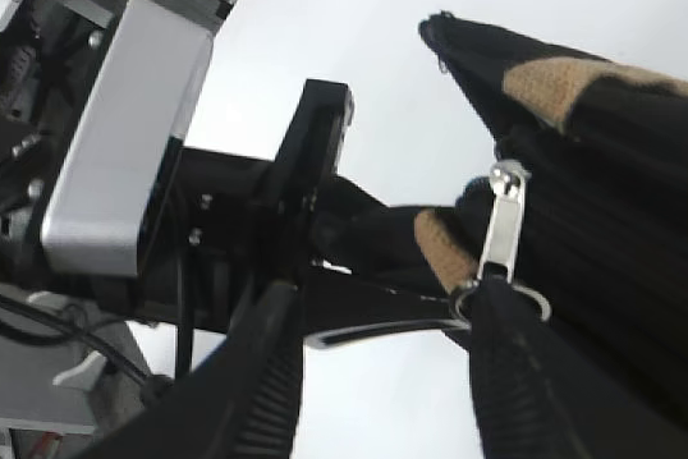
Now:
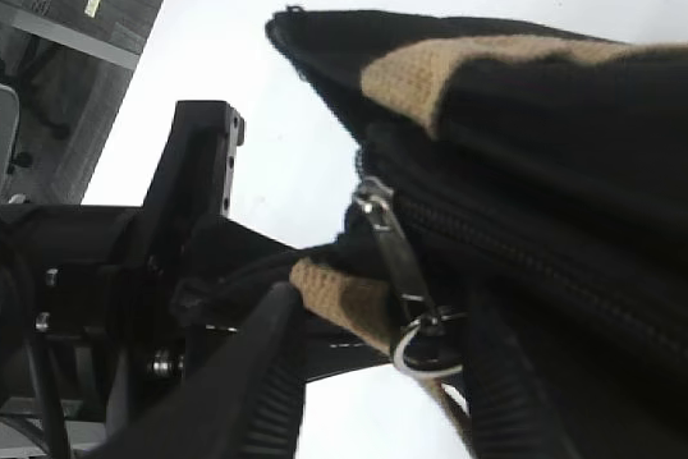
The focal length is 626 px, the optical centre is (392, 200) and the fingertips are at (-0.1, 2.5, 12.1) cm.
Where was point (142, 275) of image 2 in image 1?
[274, 214]
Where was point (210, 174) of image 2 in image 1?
[326, 144]
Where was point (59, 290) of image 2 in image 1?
[211, 214]
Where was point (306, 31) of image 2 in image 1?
[455, 33]
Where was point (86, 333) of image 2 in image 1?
[232, 250]
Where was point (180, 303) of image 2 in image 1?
[320, 233]
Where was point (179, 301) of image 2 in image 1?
[319, 231]
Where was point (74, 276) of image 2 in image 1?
[226, 205]
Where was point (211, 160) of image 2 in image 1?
[328, 132]
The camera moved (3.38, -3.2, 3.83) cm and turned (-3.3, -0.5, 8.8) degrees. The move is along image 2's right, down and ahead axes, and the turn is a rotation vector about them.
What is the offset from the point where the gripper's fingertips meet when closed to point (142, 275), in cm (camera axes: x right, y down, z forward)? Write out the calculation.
Match in image 1: (274, 214)
Lens distortion: small
Without the rotation = (274, 214) rotated by (3.3, 0.5, -8.8) degrees = (280, 196)
Parallax in x = 280 - 142 = 138 px
Pixels from centre = 280 - 392 = -112 px
Depth = (focal length * move right - pixels from centre * move ahead) / parallax = (626 * 3.38 - (-112) * 3.83) / 138 = (2115.88 - (-428.96)) / 138 = 2544.84 / 138 = 18.4 cm
Right of the camera = (x - centre x) * depth / focal length = (142 - 392) * 18.4 / 626 = -7.3 cm
Down from the camera = (y - centre y) * depth / focal length = (275 - 200) * 18.4 / 626 = 2.2 cm
From the fingertips = (right, down, depth) - fingertips = (-7.3, 2.2, 18.4) - (-0.1, 2.5, 12.1) = (-7.2, -0.3, 6.3) cm
Between the fingers? no
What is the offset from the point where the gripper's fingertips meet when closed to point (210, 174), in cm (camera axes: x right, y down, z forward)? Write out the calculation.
Match in image 1: (326, 144)
Lens distortion: small
Without the rotation = (326, 144) rotated by (3.3, 0.5, -8.8) degrees = (320, 118)
Parallax in x = 320 - 210 = 110 px
Pixels from centre = 320 - 392 = -72 px
Depth = (focal length * move right - pixels from centre * move ahead) / parallax = (626 * 3.38 - (-72) * 3.83) / 110 = (2115.88 - (-275.76)) / 110 = 2391.64 / 110 = 21.7 cm
Right of the camera = (x - centre x) * depth / focal length = (210 - 392) * 21.7 / 626 = -6.3 cm
Down from the camera = (y - centre y) * depth / focal length = (174 - 200) * 21.7 / 626 = -0.9 cm
From the fingertips = (right, down, depth) - fingertips = (-6.3, -0.9, 21.7) - (-0.1, 2.5, 12.1) = (-6.2, -3.4, 9.6) cm
Between the fingers? no
